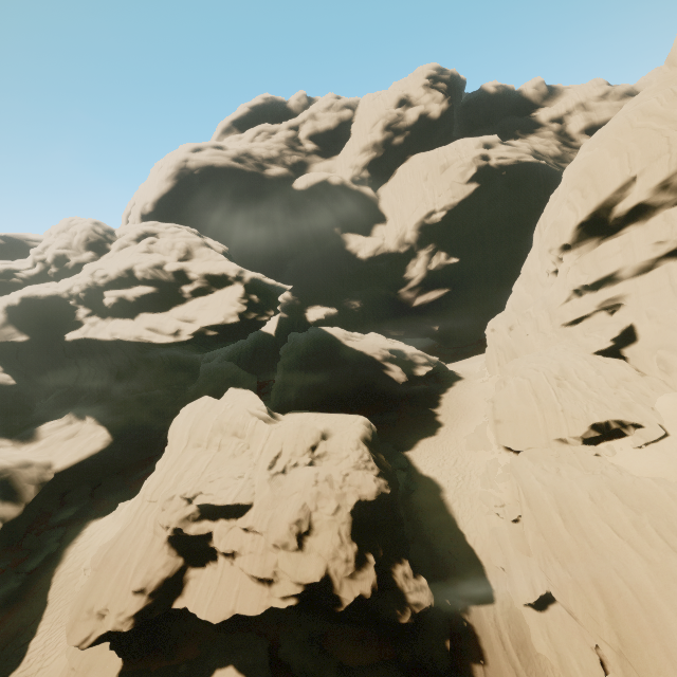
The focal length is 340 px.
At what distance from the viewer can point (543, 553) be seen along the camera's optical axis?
1620 centimetres

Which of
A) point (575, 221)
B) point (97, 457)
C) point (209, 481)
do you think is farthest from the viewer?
point (97, 457)

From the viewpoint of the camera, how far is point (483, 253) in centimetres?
6638

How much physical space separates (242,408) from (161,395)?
2161 centimetres

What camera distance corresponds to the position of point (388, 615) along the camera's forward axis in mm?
13695

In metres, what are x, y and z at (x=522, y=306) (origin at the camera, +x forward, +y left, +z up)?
(39.81, -21.59, 3.79)

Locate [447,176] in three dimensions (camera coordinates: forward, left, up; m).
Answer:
(66.19, -21.41, 31.75)

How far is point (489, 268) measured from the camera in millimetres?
66625

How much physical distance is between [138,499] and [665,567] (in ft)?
86.0

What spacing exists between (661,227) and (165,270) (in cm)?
4346

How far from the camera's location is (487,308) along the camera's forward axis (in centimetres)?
6631

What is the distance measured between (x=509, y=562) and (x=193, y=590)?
1535 cm

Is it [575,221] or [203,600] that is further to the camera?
[575,221]

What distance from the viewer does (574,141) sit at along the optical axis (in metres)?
78.8

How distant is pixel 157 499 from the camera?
17922mm

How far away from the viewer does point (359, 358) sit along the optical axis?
131ft

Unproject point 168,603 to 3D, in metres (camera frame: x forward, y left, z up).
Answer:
(14.39, 7.22, -11.27)

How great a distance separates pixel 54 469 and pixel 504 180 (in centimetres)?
7791

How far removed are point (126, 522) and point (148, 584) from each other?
228 inches

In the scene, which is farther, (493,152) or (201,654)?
(493,152)

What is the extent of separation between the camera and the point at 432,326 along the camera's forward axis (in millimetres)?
66875

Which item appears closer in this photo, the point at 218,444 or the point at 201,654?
the point at 201,654

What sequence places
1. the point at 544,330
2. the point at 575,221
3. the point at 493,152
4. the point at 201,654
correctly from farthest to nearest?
the point at 493,152 > the point at 544,330 > the point at 575,221 > the point at 201,654
